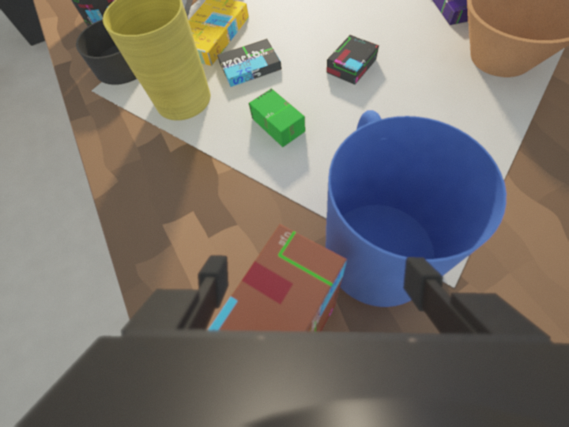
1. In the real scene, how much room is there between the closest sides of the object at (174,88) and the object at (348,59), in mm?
138
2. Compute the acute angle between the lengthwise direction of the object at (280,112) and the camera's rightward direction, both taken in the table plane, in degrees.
51
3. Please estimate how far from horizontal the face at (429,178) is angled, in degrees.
89
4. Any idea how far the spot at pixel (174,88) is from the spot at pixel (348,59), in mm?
192
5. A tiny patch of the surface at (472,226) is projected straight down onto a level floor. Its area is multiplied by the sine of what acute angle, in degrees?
1
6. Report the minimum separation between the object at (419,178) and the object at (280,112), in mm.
74
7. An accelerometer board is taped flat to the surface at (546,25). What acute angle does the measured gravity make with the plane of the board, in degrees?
23
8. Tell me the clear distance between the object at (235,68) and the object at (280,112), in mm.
48
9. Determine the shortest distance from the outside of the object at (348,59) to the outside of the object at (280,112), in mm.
76
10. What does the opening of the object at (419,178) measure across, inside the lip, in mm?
93
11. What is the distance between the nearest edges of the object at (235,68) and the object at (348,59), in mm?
53
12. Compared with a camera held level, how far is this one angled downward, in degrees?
62
